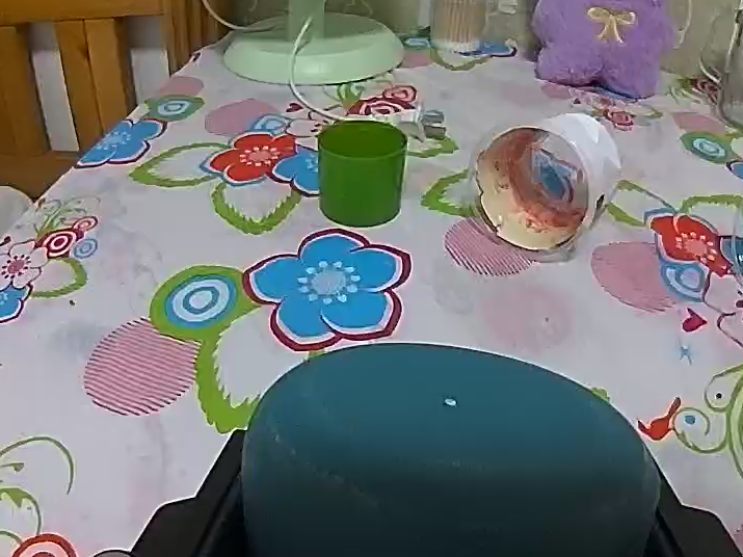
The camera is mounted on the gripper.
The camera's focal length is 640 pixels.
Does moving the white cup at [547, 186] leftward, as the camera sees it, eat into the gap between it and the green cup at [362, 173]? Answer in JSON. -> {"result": "yes"}
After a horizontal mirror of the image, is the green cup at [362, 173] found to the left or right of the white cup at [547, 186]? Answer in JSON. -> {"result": "right"}
